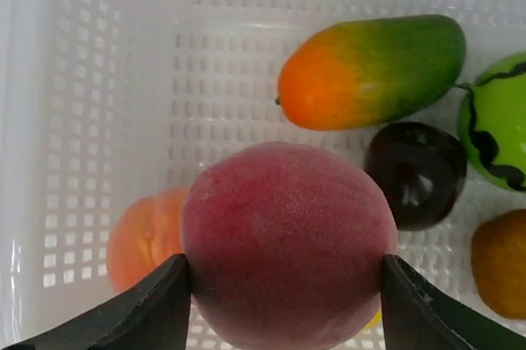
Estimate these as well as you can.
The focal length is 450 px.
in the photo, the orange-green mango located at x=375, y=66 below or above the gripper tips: above
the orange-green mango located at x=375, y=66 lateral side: right
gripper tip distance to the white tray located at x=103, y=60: 7.3 inches
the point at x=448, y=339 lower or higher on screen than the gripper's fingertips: lower
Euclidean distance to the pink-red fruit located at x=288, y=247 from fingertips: 0.8 inches
